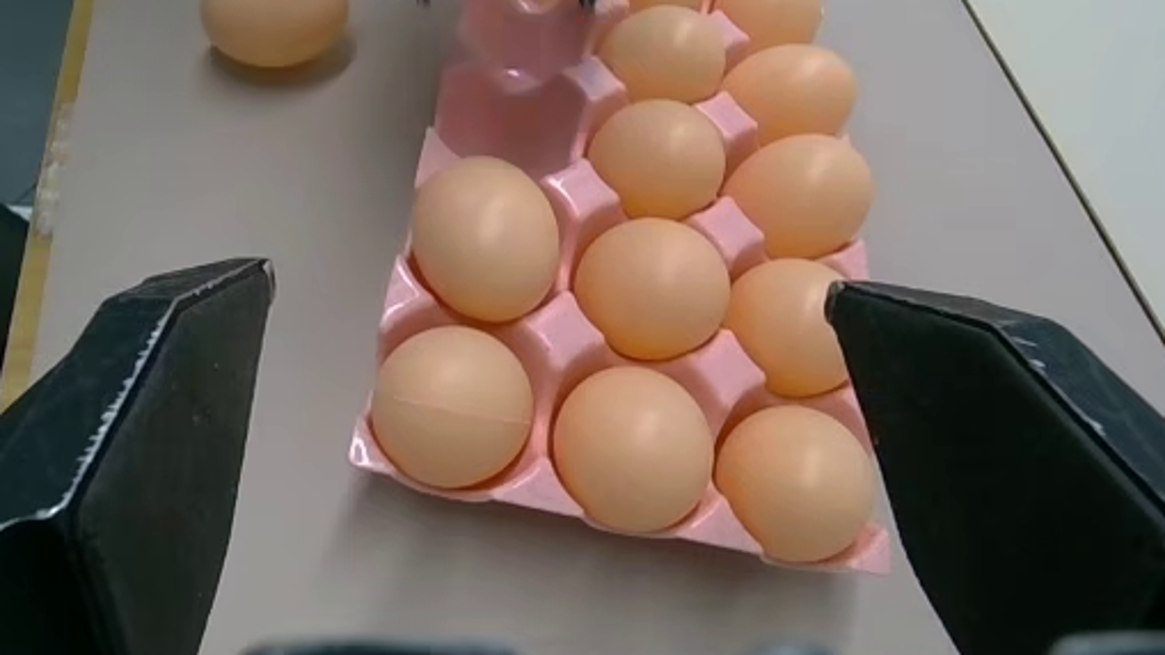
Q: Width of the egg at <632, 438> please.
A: Maybe 3.7 centimetres.
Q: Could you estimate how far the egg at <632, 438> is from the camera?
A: 21.1 centimetres, roughly.
